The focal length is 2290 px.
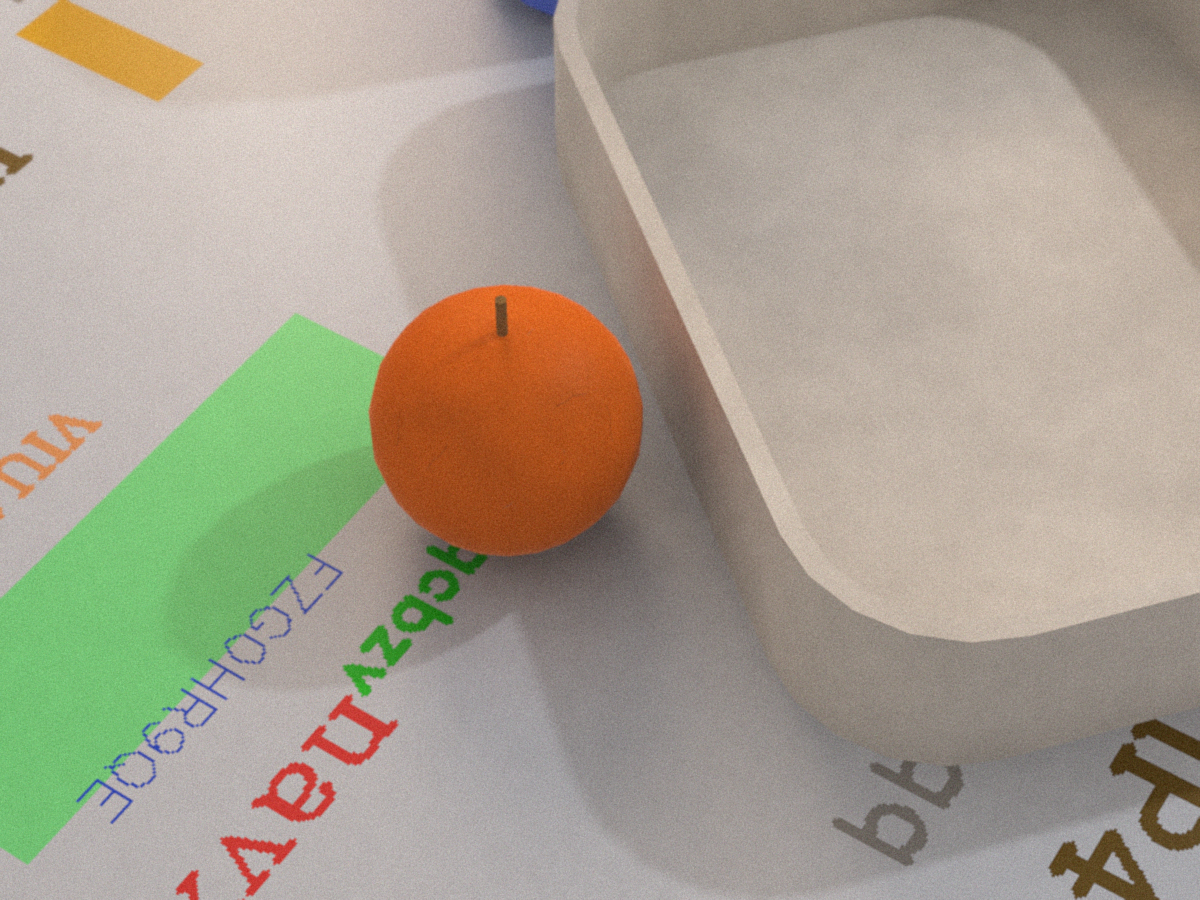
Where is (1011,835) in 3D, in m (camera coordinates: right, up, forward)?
(0.086, -0.080, 0.478)

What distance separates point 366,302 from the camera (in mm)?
579

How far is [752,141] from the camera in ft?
2.014

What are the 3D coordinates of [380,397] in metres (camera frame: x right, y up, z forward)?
(-0.048, 0.012, 0.502)

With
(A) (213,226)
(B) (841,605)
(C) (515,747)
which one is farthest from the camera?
(A) (213,226)

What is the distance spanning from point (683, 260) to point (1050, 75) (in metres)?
0.126

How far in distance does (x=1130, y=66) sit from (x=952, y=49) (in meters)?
0.049

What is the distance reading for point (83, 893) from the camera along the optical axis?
46.9 centimetres

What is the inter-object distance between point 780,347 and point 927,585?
79mm

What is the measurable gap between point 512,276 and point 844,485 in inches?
4.23

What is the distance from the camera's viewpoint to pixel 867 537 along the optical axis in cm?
52.5

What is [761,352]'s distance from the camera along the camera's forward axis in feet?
1.848

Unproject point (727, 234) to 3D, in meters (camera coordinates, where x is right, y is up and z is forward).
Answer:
(0.033, 0.056, 0.591)

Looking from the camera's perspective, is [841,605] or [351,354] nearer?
[841,605]

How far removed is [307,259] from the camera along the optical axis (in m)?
0.589

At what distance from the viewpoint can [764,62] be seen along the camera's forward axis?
2.084ft

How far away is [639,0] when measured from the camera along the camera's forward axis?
0.613m

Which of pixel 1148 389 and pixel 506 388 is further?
pixel 1148 389

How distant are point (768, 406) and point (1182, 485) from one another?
0.324 ft

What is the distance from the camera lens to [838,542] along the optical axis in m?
0.524

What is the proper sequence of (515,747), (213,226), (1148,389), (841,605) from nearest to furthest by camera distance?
(841,605)
(515,747)
(1148,389)
(213,226)

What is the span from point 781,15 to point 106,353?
0.683 feet
